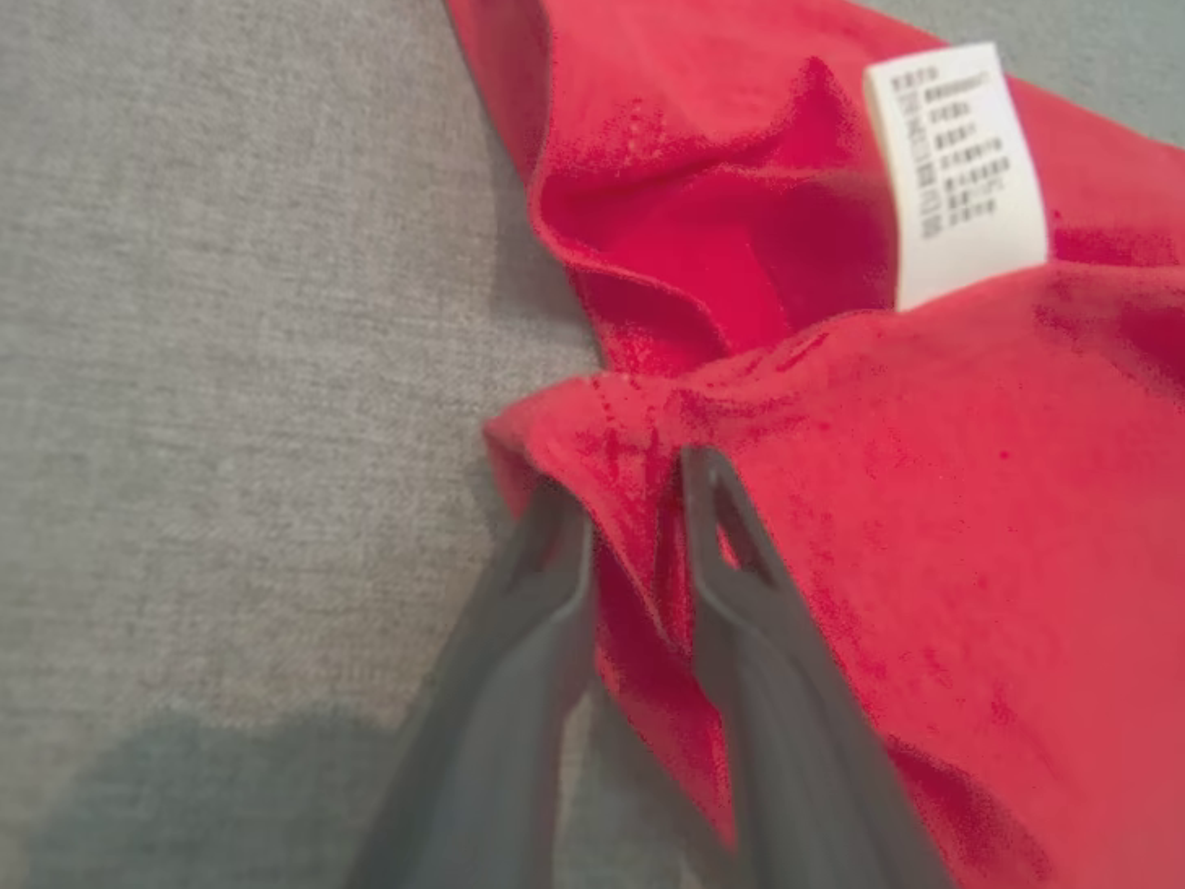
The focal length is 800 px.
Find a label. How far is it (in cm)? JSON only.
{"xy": [967, 195], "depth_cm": 10.5}
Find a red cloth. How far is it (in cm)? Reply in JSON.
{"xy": [1148, 477], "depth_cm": 15.4}
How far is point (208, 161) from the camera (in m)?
0.114
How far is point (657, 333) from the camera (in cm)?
12.7
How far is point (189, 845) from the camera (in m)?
0.086
